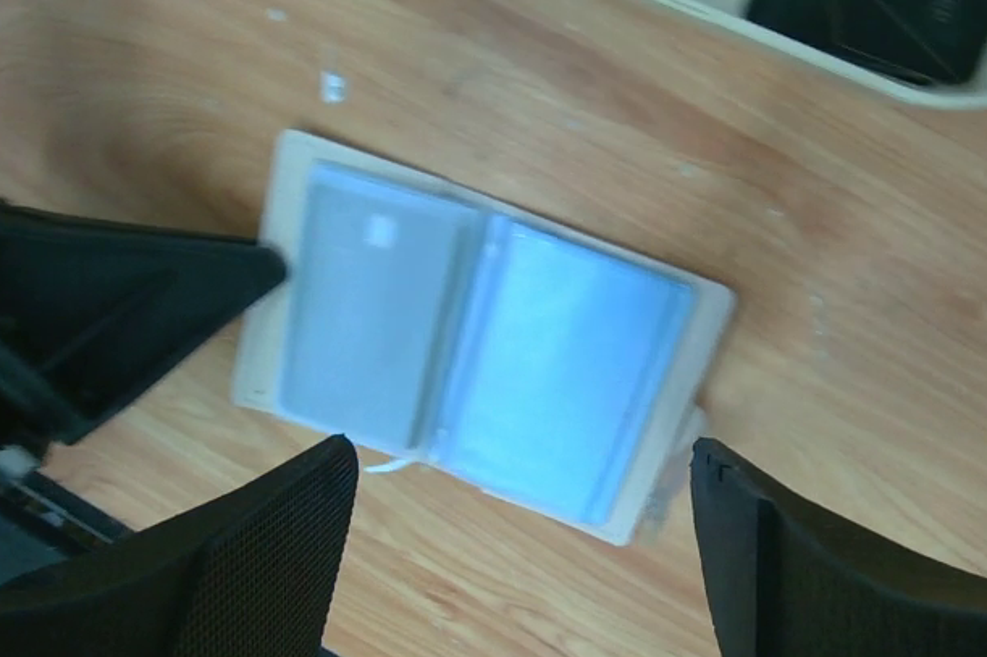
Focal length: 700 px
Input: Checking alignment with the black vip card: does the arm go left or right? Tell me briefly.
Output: Pretty sure it's right.
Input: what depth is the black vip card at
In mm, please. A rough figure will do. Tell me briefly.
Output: 178 millimeters from the camera.
